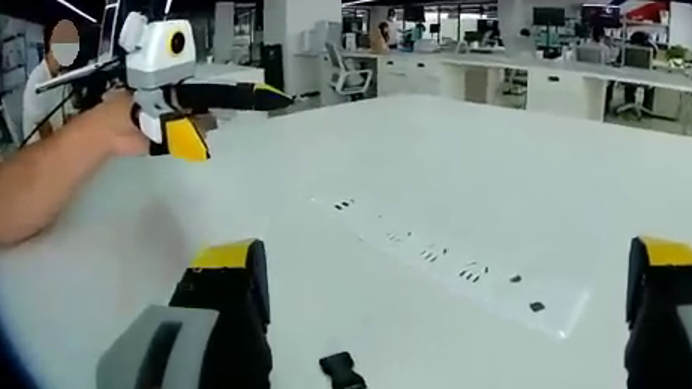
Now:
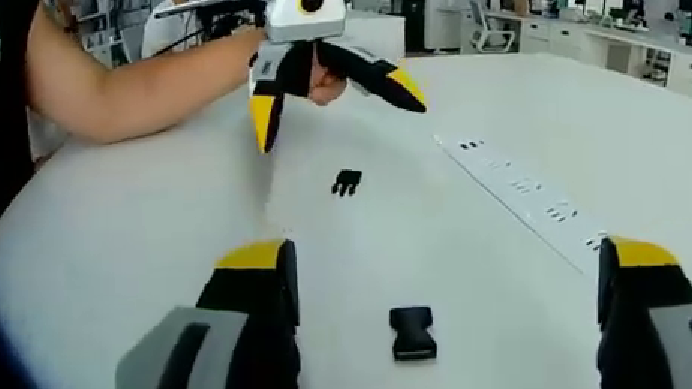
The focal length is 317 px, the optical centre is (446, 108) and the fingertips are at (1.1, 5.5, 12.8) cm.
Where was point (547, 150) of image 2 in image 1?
[414, 197]
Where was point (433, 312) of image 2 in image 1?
[351, 355]
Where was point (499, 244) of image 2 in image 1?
[389, 290]
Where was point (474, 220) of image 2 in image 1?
[363, 273]
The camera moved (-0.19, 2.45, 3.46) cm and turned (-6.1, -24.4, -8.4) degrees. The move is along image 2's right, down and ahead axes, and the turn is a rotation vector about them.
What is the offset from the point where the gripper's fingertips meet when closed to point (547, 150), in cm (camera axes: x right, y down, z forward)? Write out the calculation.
Same point in image 1: (414, 197)
Lens distortion: small
Corrected for the turn = (414, 197) rotated by (6.1, 24.4, 8.4) degrees = (541, 168)
Shift in y = 168 - 150 = 18 px
Pixels from centre = 168 - 108 = 60 px
Depth = (focal length * move down - pixels from centre * move ahead) / shift = (317 * 2.45 - 60 * 3.46) / 18 = (776.65 - 207.6) / 18 = 569.05 / 18 = 31.6 cm
Right of the camera: about 10.5 cm
Down from the camera: about 4.4 cm
From the fingertips = (right, down, depth) - fingertips = (10.5, 4.4, 31.6) - (1.1, 5.5, 12.8) = (9.4, -1.1, 18.8) cm
If I closed now, would that point be between the fingertips? no
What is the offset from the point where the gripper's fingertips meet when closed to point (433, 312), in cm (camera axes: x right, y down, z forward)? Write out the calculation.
Same point in image 1: (351, 355)
Lens distortion: too large to triangulate
Depth: about 13.5 cm
Right of the camera: about -0.6 cm
Down from the camera: about 10.3 cm
From the fingertips = (right, down, depth) - fingertips = (-0.6, 10.3, 13.5) - (1.1, 5.5, 12.8) = (-1.7, 4.8, 0.7) cm
If I closed now, would that point be between the fingertips? no
